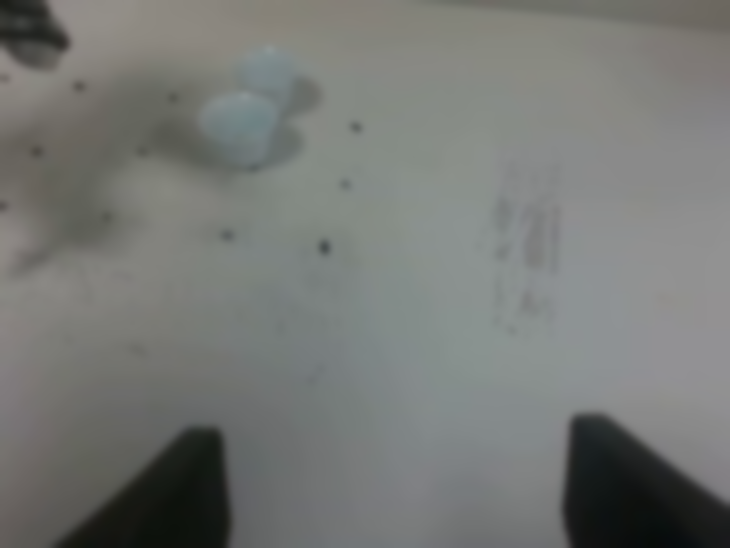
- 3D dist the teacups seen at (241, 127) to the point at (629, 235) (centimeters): 33.8
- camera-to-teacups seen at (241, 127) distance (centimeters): 50.3
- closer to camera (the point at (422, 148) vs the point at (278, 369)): point at (278, 369)
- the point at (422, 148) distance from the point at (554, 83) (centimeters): 18.2
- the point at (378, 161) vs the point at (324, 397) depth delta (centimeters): 15.0
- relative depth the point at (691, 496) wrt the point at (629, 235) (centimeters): -37.9
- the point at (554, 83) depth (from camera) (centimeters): 60.4
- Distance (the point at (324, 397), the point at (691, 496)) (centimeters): 30.1
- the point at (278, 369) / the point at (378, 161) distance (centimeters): 22.3
